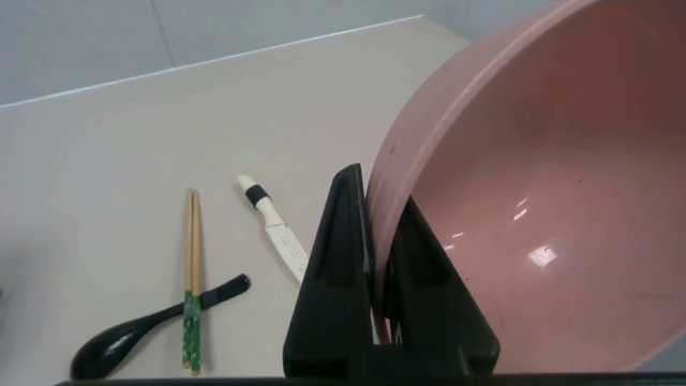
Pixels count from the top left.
The distance between the lens and the spot at pixel [576, 218] is 15.1 cm.
The distance from the camera to the spot at pixel [69, 38] is 53.5 cm.
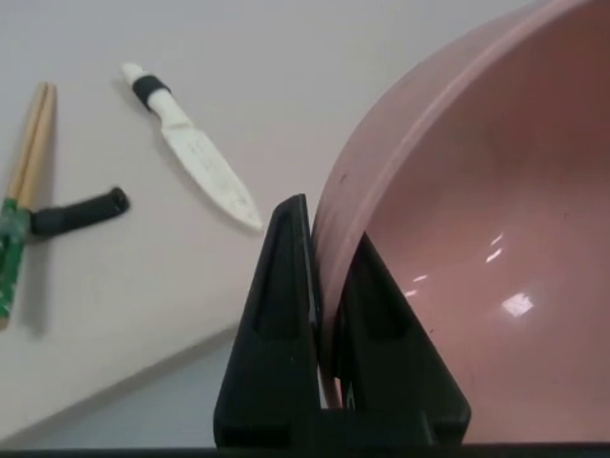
The distance between the lens and the spot at pixel [347, 200] is 8.9 cm.
The distance from the camera to the spot at pixel [547, 167] is 14.5 cm.
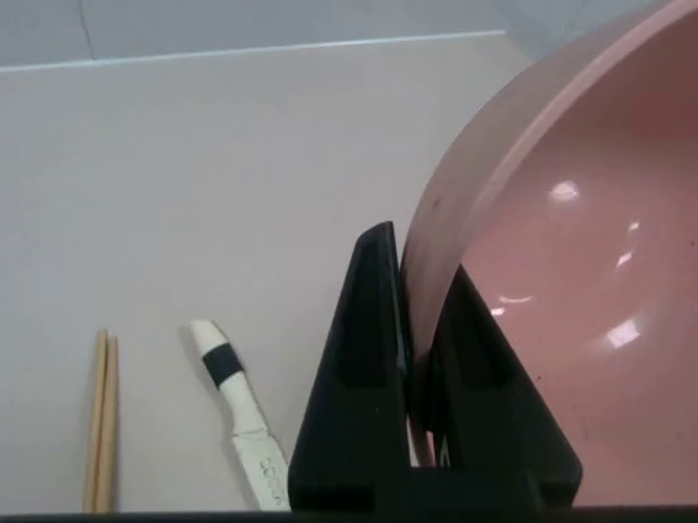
The distance between the lens and the spot at pixel [287, 26] is 59.1 cm.
The distance from the camera to the spot at pixel [37, 281] is 36.0 cm.
